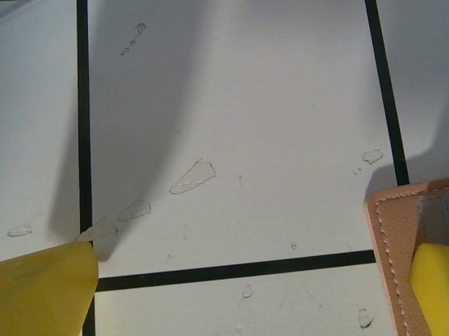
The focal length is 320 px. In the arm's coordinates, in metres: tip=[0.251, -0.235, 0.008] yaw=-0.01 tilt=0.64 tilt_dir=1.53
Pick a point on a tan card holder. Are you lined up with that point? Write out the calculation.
Tan card holder: pixel (410, 215)
Where the gripper would land, going straight down: (254, 257)
Error right in the image ≈ 0.047 m
Error up in the image ≈ 0.012 m
Image right, in the arm's axes = (cos(yaw), sin(yaw)) = (cos(-0.01), sin(-0.01)) = (1.000, -0.010)
Image up, in the arm's axes = (-sin(yaw), cos(yaw)) = (0.010, 1.000)
Move = error right × image right + error up × image up = 0.047 × (1.000, -0.010) + 0.012 × (0.010, 1.000) = (0.047, 0.012) m
Goal = tip + move = (0.251, -0.235) + (0.047, 0.012) = (0.298, -0.223) m
Length of the move = √(0.047² + 0.012²) = 0.049 m
Lined up (within 0.02 m)? 0.049 ≥ 0.02, so no
